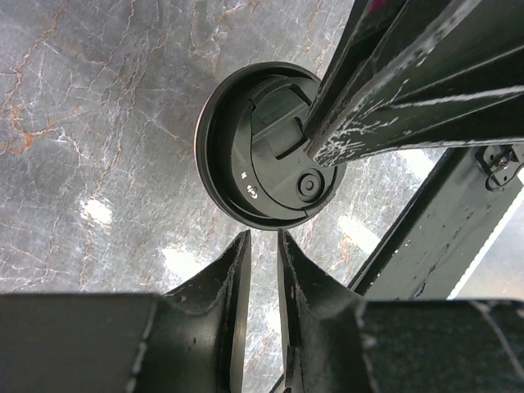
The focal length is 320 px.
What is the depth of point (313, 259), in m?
0.311
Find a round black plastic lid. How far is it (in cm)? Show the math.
Pixel: (257, 172)
Opposite edges: (241, 69), (289, 227)
Apparent size = √((289 − 241)² + (227 − 69)²) = 165 px
Actual size ≈ 8.4 cm
Distance from the camera = focal length × actual size ÷ apparent size = 320 × 8.4 ÷ 165 = 16.3 cm
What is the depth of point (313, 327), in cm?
4.3
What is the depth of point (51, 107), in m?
0.209
